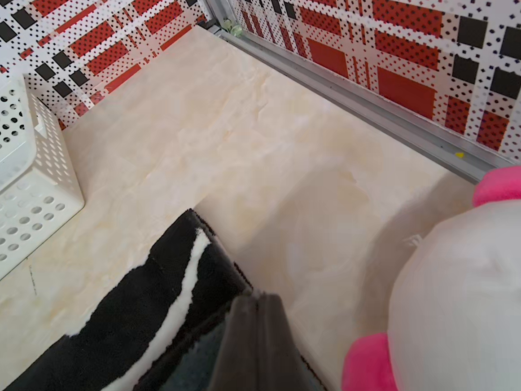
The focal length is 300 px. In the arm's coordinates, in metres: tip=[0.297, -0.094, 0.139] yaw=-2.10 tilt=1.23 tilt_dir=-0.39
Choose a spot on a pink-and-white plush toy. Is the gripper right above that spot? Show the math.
Pink-and-white plush toy: at (519, 304)
Where the gripper would land: (328, 384)
Error right in the picture ≈ 0.088 m
Error up in the picture ≈ 0.010 m
Picture right, in the arm's axes = (cos(yaw), sin(yaw)) = (cos(-2.10), sin(-2.10)) = (-0.505, -0.863)
Picture up, in the arm's axes = (-sin(yaw), cos(yaw)) = (0.863, -0.505)
Move = error right · picture right + error up · picture up = 0.088 · (-0.505, -0.863) + 0.010 · (0.863, -0.505) = (-0.036, -0.081) m
Target = tip + move = (0.297, -0.094) + (-0.036, -0.081) = (0.261, -0.175) m
Length of the move = √((-0.036)² + (-0.081)²) = 0.089 m
Lined up (within 0.02 m)? 0.089 ≥ 0.02, so no
